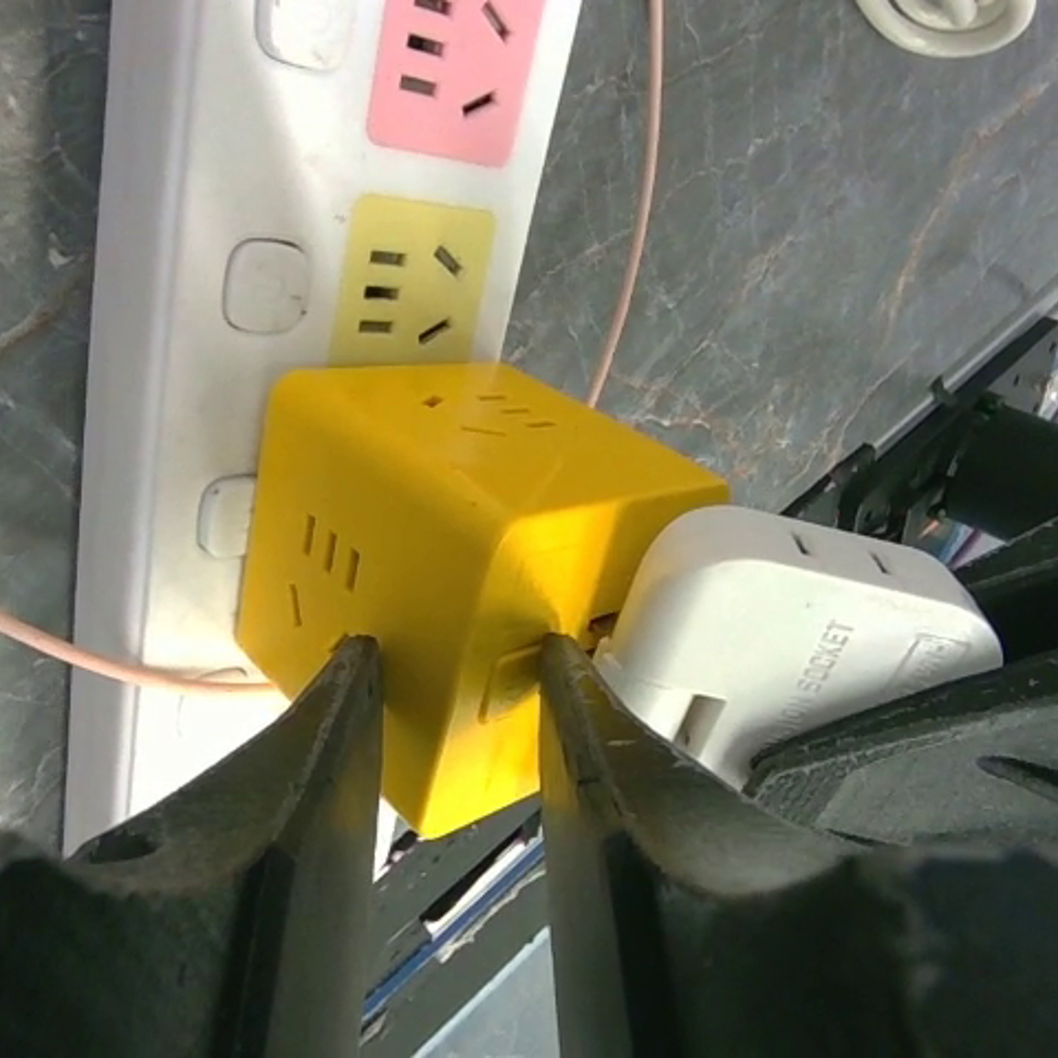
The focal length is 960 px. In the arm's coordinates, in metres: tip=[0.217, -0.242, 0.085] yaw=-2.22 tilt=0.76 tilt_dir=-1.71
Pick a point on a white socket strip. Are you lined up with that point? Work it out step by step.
White socket strip: pixel (243, 159)
Going straight down, the gripper lands at: (456, 651)
Offset right in the image: about -0.002 m
Offset up in the image: about 0.067 m
Image right, in the arm's axes = (cos(yaw), sin(yaw)) = (cos(-2.22), sin(-2.22)) = (-0.605, -0.797)
Image up, in the arm's axes = (-sin(yaw), cos(yaw)) = (0.797, -0.605)
Move = offset right * image right + offset up * image up = -0.002 * (-0.605, -0.797) + 0.067 * (0.797, -0.605) = (0.055, -0.039) m
New position = tip + move = (0.217, -0.242) + (0.055, -0.039) = (0.272, -0.281) m
Length of the move = sqrt(0.055^2 + (-0.039)^2) = 0.067 m
Lined up (within 0.02 m)? 0.067 >= 0.02, so no
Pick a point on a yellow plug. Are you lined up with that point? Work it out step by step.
Yellow plug: pixel (463, 505)
Going straight down, the gripper lands at: (456, 651)
Offset right in the image: about 0.001 m
Offset up in the image: about 0.026 m
Image right, in the arm's axes = (cos(yaw), sin(yaw)) = (cos(-2.22), sin(-2.22)) = (-0.605, -0.797)
Image up, in the arm's axes = (-sin(yaw), cos(yaw)) = (0.797, -0.605)
Move = offset right * image right + offset up * image up = 0.001 * (-0.605, -0.797) + 0.026 * (0.797, -0.605) = (0.020, -0.017) m
New position = tip + move = (0.217, -0.242) + (0.020, -0.017) = (0.237, -0.259) m
Length of the move = sqrt(0.020^2 + (-0.017)^2) = 0.026 m
Lined up (within 0.02 m)? 0.026 >= 0.02, so no
